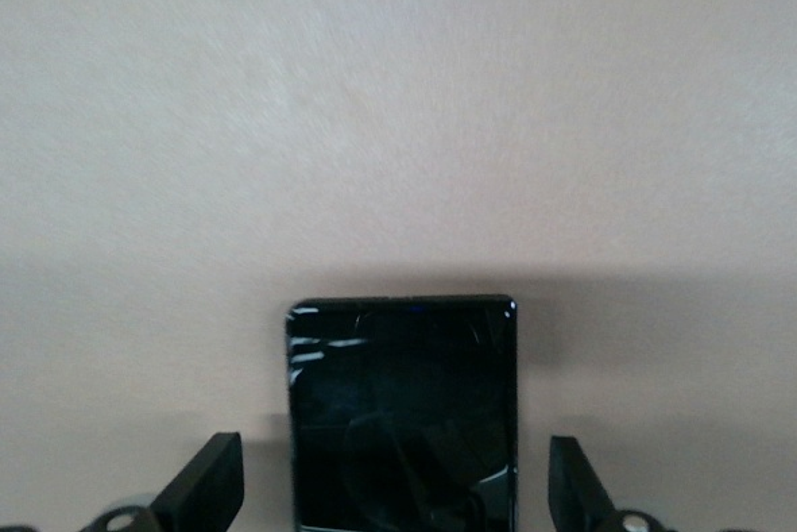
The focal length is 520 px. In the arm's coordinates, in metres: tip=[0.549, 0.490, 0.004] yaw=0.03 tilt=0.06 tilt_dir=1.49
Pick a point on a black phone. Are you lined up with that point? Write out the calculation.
Black phone: at (402, 431)
Spot straight below the gripper: (400, 448)
Gap right in the picture ≈ 0.001 m
Gap up in the picture ≈ 0.009 m
Picture right, in the arm's axes = (cos(yaw), sin(yaw)) = (cos(0.03), sin(0.03)) = (1.000, 0.030)
Picture up, in the arm's axes = (-sin(yaw), cos(yaw)) = (-0.030, 1.000)
Move = gap right × picture right + gap up × picture up = 0.001 × (1.000, 0.030) + 0.009 × (-0.030, 1.000) = (0.001, 0.009) m
Goal = tip + move = (0.549, 0.490) + (0.001, 0.009) = (0.550, 0.499) m
Length of the move = √(0.001² + 0.009²) = 0.009 m
Lined up (within 0.02 m)? 0.009 < 0.02, so yes
